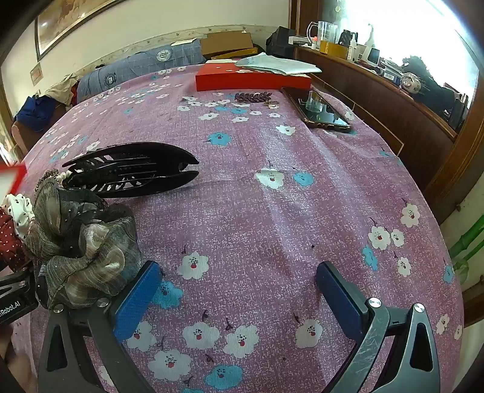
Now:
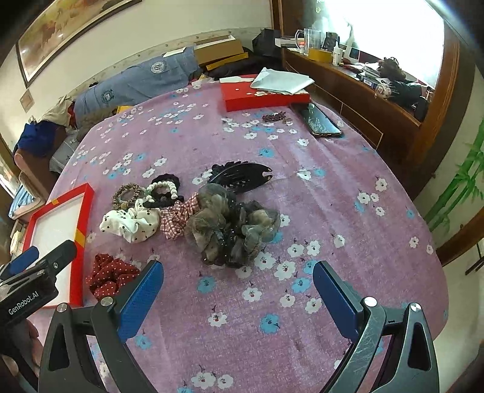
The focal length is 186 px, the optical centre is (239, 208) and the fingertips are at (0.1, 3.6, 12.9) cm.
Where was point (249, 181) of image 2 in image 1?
[152, 179]
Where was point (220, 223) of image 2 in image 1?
[49, 246]
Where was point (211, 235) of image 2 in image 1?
[38, 263]
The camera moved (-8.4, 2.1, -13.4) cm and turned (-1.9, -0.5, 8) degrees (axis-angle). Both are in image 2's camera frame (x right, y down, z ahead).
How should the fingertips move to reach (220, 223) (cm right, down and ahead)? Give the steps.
Same point in image 1: (49, 246)
Lens distortion: too large to triangulate
Estimated depth ≈ 20.0 cm
Right of the camera = (x - centre x) · depth / focal length = (220 - 239) · 20.0 / 186 = -2.0 cm
Down from the camera = (y - centre y) · depth / focal length = (223 - 208) · 20.0 / 186 = 1.6 cm
From the fingertips = (right, down, depth) - fingertips = (-2.0, 1.6, 20.0) - (0.1, 3.6, 12.9) = (-2.1, -2.0, 7.1) cm
Between the fingers? no
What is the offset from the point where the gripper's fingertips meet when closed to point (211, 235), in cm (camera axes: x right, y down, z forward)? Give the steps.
Same point in image 1: (38, 263)
Lens distortion: too large to triangulate
Estimated depth ≈ 19.5 cm
Right of the camera = (x - centre x) · depth / focal length = (211 - 239) · 19.5 / 186 = -2.9 cm
Down from the camera = (y - centre y) · depth / focal length = (235 - 208) · 19.5 / 186 = 2.8 cm
From the fingertips = (right, down, depth) - fingertips = (-2.9, 2.8, 19.5) - (0.1, 3.6, 12.9) = (-3.0, -0.8, 6.6) cm
Between the fingers? no
